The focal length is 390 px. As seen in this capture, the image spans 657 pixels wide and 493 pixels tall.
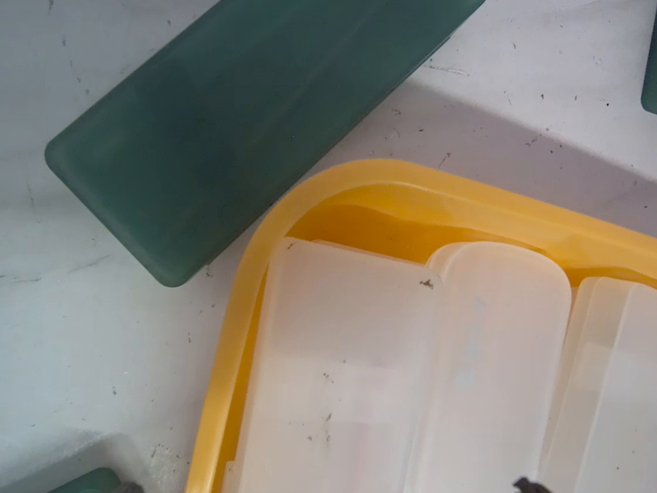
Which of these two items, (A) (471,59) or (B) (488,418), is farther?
(A) (471,59)

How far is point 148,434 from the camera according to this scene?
7.18 inches

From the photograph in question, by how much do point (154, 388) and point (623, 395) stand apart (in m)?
0.226

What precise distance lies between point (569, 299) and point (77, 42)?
0.240 m

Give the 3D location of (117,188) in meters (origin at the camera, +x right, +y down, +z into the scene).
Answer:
(-0.080, -0.020, 0.155)

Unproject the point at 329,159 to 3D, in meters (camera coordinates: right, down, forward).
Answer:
(0.001, -0.040, 0.202)

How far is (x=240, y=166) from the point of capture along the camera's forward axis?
0.558ft

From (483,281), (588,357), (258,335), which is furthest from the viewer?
(588,357)

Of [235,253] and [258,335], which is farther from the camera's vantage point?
[235,253]

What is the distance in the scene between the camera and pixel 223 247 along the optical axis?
17.0 cm

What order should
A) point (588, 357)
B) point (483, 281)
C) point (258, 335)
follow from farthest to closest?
point (588, 357) → point (483, 281) → point (258, 335)

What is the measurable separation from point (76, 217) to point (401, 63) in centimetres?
15.6

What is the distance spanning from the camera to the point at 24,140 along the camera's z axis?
0.559 feet

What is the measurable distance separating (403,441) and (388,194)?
0.090 m

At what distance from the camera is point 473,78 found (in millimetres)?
222

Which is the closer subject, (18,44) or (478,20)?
(18,44)

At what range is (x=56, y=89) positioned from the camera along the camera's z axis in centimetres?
17.3

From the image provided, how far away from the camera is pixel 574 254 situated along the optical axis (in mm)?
174

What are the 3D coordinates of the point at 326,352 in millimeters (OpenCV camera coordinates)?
(-1, 36, 141)

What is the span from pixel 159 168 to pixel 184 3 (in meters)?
0.076

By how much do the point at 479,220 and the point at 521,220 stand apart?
1.6 centimetres

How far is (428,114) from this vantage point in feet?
0.706

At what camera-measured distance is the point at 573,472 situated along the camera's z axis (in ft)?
0.586
